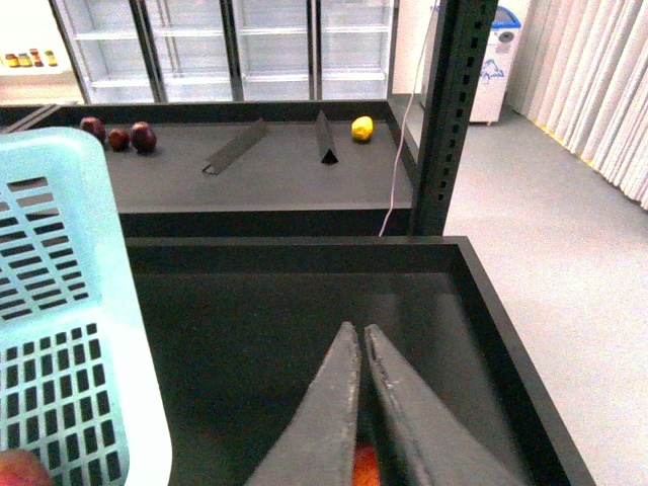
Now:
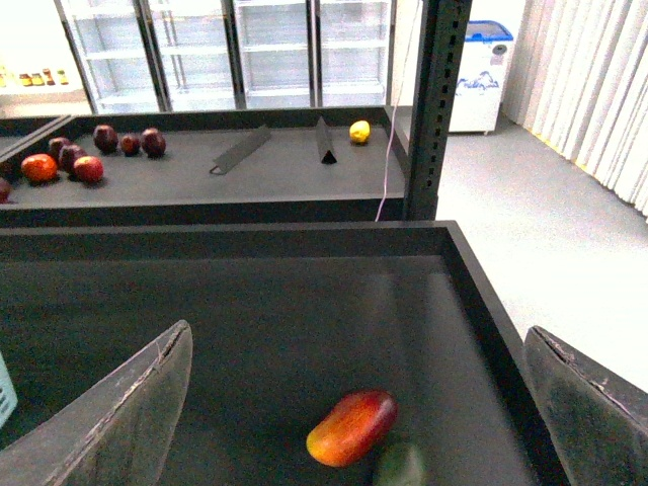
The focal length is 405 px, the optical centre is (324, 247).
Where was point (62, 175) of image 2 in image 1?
hidden
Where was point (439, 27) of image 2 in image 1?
[459, 27]
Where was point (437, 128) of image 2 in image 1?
[452, 138]
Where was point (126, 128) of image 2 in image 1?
[114, 119]
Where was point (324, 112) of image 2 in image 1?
[325, 106]
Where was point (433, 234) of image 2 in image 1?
[443, 251]
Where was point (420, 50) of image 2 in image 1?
[437, 52]
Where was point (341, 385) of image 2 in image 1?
hidden
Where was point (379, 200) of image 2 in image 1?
[385, 211]
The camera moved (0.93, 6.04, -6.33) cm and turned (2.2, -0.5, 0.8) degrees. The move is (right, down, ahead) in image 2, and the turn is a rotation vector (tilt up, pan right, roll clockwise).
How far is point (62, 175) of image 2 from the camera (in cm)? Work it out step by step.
In image 1: hidden, so can't triangulate
Depth: about 121.7 cm
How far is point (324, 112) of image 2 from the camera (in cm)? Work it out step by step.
In image 1: (325, 106)
Lens distortion: small
Without the rotation = (325, 106) rotated by (-2.2, 0.5, -0.8) degrees = (327, 123)
Parallax in y = 123 - 112 = 11 px
Pixels from centre = 123 - 247 = -124 px
Depth = (focal length * move down - pixels from centre * move ahead) / parallax = (405 * 6.04 - (-124) * (-6.33)) / 11 = (2446.2 - 784.92) / 11 = 1661.28 / 11 = 151.0 cm
